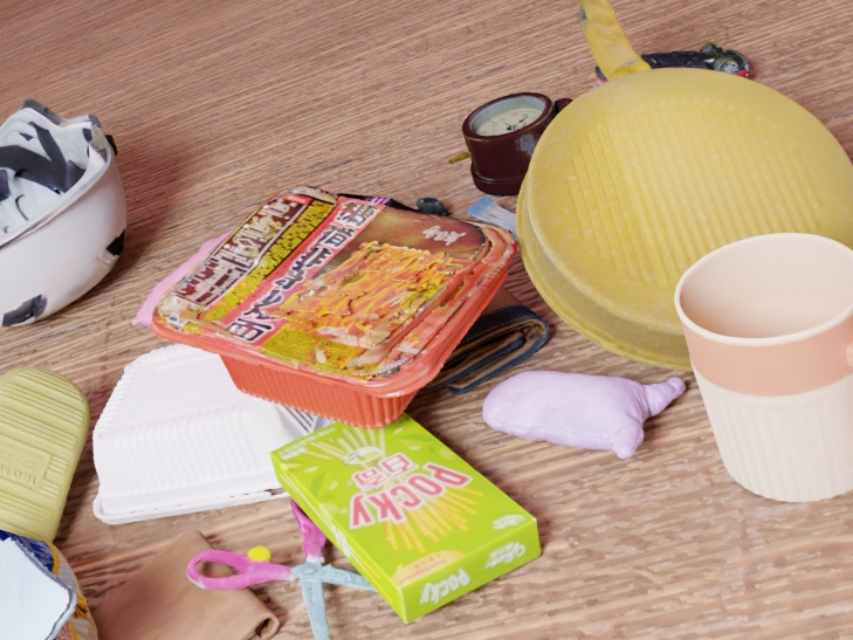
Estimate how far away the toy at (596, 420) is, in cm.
60.8
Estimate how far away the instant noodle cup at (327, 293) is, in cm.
65.4
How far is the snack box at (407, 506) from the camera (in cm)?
59.7
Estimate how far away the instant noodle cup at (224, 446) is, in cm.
72.5
